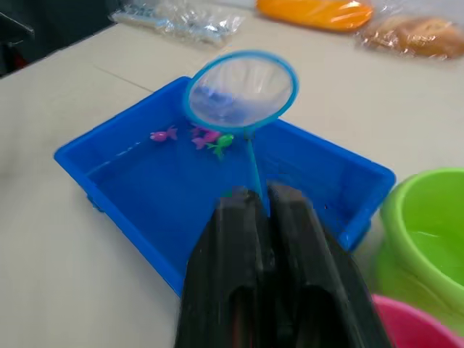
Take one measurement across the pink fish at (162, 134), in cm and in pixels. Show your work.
Real span ≈ 3.5 cm
Endpoints: (150, 136), (176, 132)
Span in pixels = √((176 - 150)² + (136 - 132)²) = 26 px
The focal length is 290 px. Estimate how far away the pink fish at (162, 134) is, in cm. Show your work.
Distance = focal length × real span / span in pixels = 290 × 3.5 / 26 = 39.0 cm
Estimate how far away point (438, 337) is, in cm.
14.3
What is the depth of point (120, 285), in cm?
25.2
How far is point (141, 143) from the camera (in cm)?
37.2
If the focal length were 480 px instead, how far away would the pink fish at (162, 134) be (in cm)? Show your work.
Distance = focal length × real span / span in pixels = 480 × 3.5 / 26 = 64.6 cm
